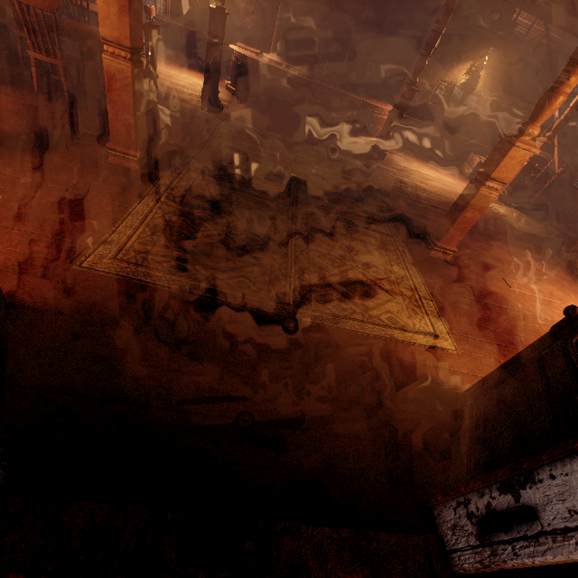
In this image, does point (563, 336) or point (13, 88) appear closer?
point (563, 336)

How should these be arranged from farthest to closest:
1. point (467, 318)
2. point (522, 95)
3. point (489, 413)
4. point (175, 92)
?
1. point (522, 95)
2. point (175, 92)
3. point (467, 318)
4. point (489, 413)

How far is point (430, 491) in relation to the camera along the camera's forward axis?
1.82 m

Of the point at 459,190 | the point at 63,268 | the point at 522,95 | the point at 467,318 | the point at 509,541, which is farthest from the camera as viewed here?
the point at 522,95

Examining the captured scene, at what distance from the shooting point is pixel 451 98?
9109 millimetres

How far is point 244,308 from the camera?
2.45m

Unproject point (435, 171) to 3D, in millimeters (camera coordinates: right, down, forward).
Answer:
(4455, -3578, 8773)

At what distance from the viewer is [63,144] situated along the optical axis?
352cm

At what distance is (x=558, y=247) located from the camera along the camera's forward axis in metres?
6.70

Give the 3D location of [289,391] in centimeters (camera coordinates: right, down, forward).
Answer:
(0, 72, 203)

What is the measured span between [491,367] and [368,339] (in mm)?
1346

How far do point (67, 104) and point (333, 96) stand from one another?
246 inches

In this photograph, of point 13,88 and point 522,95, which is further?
point 522,95

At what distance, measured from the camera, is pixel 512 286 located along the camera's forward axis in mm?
4348

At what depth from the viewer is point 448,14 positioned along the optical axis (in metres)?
5.89

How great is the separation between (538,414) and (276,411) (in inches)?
57.7

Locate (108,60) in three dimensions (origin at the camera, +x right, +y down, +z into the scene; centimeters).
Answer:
(-181, -229, 291)

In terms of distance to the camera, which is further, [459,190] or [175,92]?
[459,190]

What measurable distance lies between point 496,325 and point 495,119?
952cm

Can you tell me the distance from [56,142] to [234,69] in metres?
6.23

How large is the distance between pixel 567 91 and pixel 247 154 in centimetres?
414

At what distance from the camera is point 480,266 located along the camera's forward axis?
4.58 metres

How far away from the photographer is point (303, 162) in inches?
220
